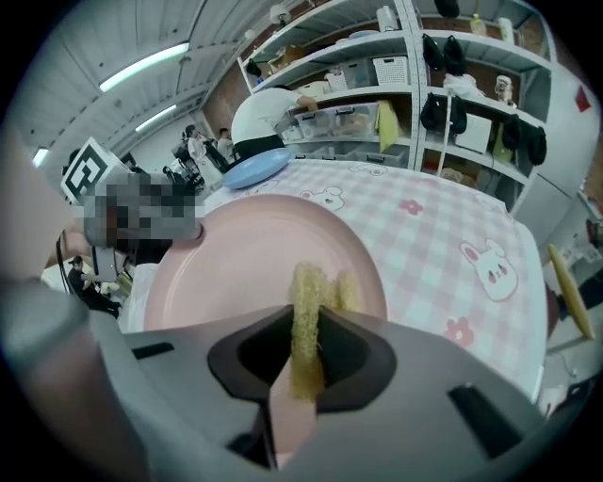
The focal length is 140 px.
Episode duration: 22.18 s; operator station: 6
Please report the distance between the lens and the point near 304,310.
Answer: About 96 mm
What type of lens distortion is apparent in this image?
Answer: Strong fisheye distortion with dark corners.
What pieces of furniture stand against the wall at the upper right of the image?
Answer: White shelving units.
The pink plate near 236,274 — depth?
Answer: About 153 mm
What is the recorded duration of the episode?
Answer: The recorded duration of the episode is 22.18 s.
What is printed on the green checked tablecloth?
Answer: The tablecloth is pink and white, with rabbits and flowers.
